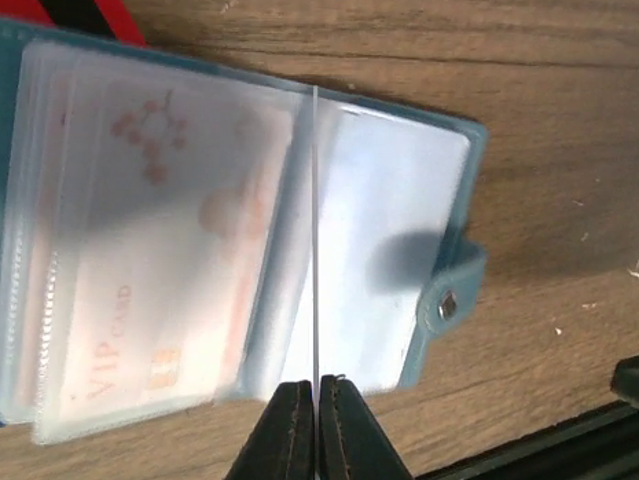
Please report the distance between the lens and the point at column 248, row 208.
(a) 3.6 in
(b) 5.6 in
(b)
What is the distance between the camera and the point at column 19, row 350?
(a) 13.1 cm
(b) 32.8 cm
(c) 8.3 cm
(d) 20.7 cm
(a)
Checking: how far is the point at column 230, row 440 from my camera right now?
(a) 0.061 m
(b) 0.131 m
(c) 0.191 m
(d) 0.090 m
(c)
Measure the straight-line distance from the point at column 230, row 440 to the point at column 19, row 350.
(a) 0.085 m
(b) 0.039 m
(a)
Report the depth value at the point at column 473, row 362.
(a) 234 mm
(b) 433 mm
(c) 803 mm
(a)
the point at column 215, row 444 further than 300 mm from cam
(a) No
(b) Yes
(a)
